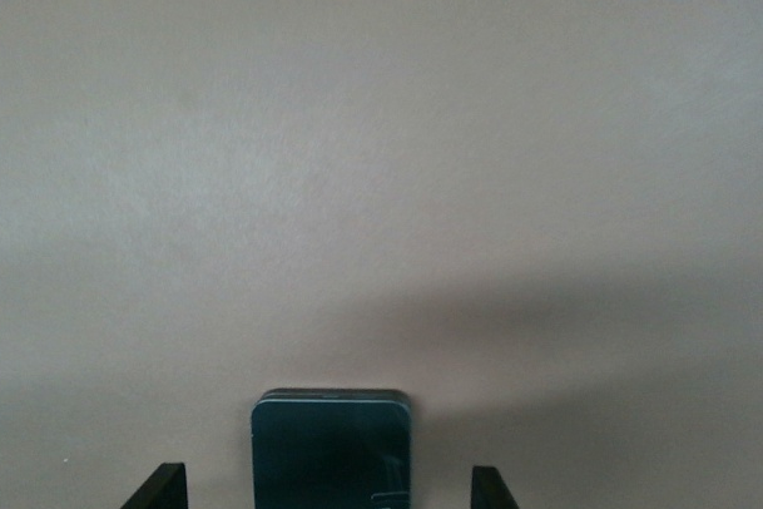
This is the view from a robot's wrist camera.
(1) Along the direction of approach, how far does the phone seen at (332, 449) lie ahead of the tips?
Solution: 0.051 m
